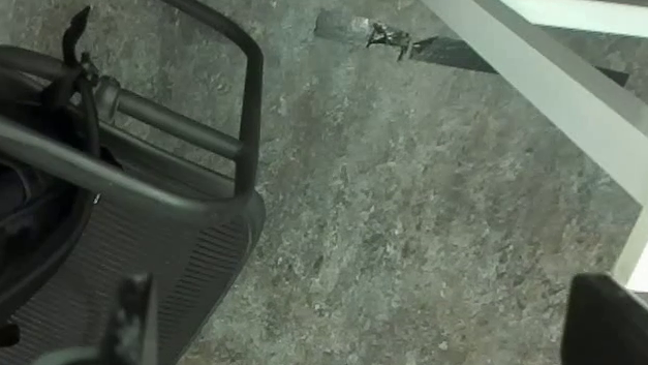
Operator: Depth order question: does point (391, 73) come after point (442, 257) going away from the camera?
Robot: no
Operator: What distance is the floor located at (328, 248) from the camera at?
Robot: 1.57 m
Operator: Along the viewing direction, how far away is point (400, 310)?
Robot: 1.67 m
Operator: Give the depth of point (516, 132) relative to the camera.
Robot: 1.52 m
Operator: From point (391, 73), how far is the floor located at (328, 248)?
Robot: 0.38 m
Operator: please estimate depth for point (481, 276)
Robot: 1.66 m
Operator: Please determine how far apart point (481, 276) and point (516, 132) are.
Robot: 0.33 m
